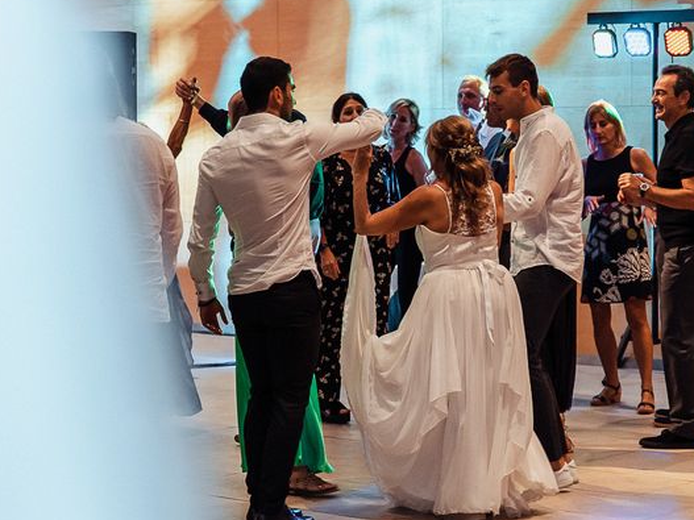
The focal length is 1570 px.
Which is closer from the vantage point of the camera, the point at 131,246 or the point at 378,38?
the point at 131,246

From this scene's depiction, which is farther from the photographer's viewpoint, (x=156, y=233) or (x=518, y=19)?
(x=518, y=19)

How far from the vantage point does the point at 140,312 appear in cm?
588

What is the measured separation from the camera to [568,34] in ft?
35.6

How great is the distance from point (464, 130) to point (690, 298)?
6.66ft

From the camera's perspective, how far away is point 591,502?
6.39 m

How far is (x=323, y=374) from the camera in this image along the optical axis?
8.32 metres

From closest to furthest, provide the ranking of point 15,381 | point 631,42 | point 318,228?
1. point 15,381
2. point 318,228
3. point 631,42

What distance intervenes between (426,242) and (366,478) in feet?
4.20

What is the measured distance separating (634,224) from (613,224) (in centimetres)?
12

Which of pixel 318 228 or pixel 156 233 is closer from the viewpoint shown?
pixel 156 233

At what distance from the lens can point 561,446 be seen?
21.8 feet

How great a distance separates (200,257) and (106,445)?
0.82 m

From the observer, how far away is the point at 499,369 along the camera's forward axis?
6.08 meters

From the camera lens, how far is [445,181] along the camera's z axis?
6083mm

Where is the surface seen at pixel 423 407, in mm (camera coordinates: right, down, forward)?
(296, 571, 6069)

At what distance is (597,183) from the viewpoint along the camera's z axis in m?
8.91

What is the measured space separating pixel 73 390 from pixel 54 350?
18 cm

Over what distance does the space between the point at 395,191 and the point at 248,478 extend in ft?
11.5

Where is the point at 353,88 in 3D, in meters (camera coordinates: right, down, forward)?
(0.05, -1.29, 11.86)

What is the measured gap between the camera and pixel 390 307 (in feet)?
34.3

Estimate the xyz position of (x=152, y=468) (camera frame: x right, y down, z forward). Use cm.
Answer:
(-86, 92, 690)

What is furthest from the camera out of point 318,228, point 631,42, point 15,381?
point 631,42
